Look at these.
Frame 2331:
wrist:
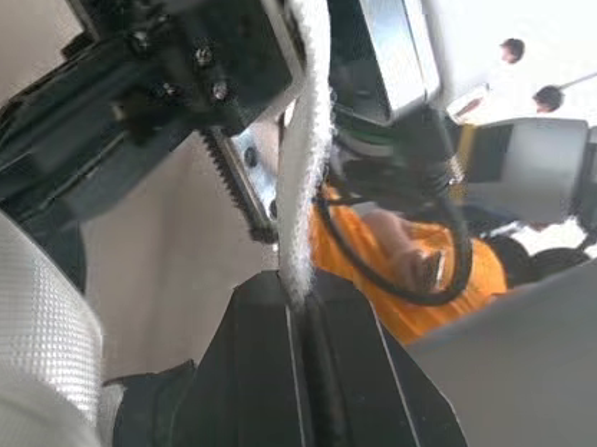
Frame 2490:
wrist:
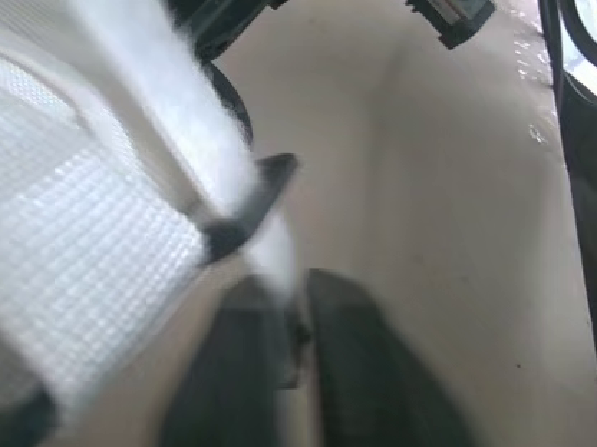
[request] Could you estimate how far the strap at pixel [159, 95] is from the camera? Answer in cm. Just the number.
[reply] 8.6
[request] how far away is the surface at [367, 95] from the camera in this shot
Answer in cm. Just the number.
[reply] 22.9
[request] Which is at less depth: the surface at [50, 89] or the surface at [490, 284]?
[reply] surface at [50, 89]
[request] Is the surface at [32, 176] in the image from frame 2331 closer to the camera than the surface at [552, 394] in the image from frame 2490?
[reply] Yes
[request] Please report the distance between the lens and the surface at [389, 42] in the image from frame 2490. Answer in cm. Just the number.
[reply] 26.7
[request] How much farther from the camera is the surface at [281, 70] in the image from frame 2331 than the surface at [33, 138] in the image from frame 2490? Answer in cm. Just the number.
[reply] 8.5
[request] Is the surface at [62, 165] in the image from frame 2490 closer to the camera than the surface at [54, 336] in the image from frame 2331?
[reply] Yes
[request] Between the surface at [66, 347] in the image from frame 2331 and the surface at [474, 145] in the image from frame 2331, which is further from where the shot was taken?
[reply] surface at [474, 145] in the image from frame 2331
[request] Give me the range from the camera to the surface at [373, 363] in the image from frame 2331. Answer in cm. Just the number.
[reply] 6.7
